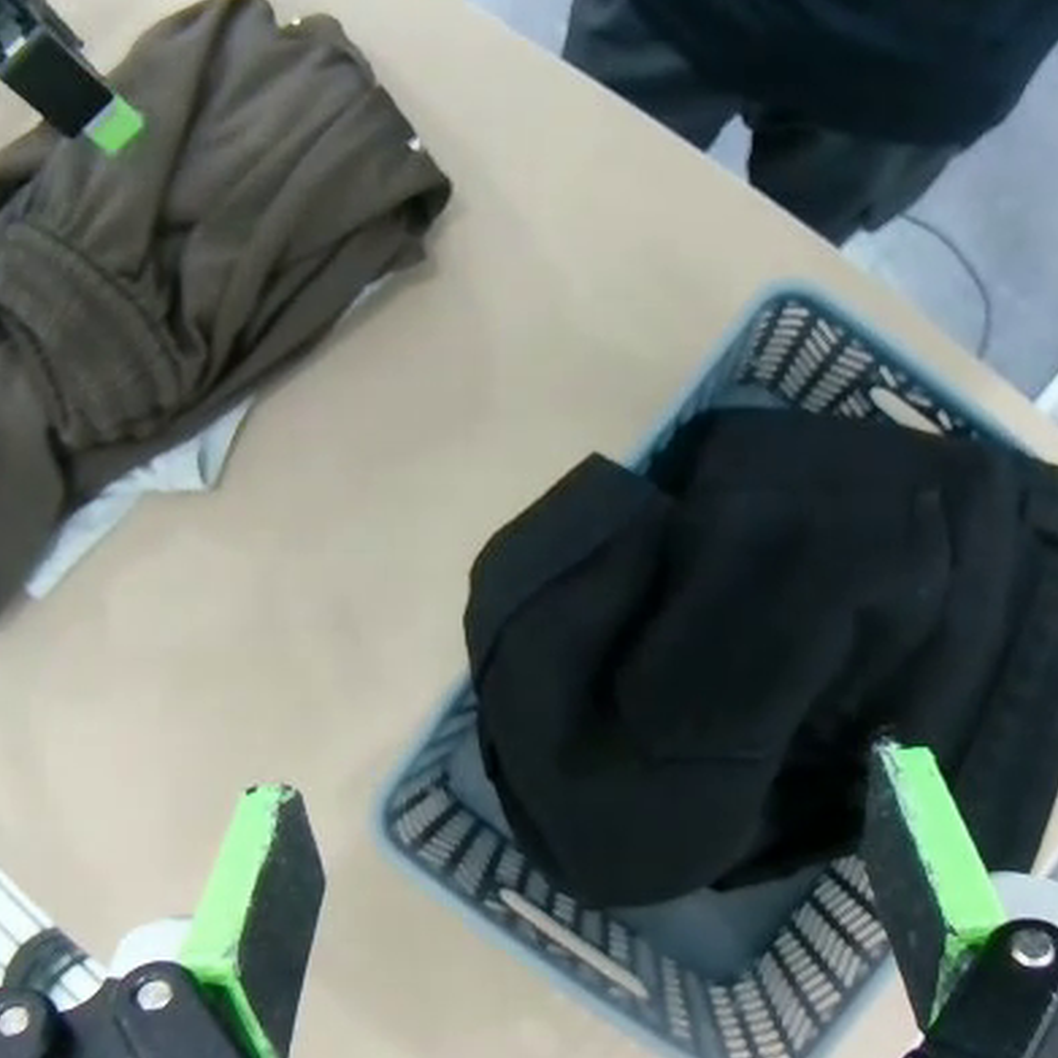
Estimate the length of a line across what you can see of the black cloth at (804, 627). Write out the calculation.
Physical size ≈ 19.5 cm
Endpoints: (784, 413), (827, 857)
Apparent size = √((827 - 784)² + (857 - 413)²) = 446 px
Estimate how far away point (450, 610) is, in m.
0.515
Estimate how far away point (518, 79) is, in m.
0.543
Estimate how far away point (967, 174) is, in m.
1.494
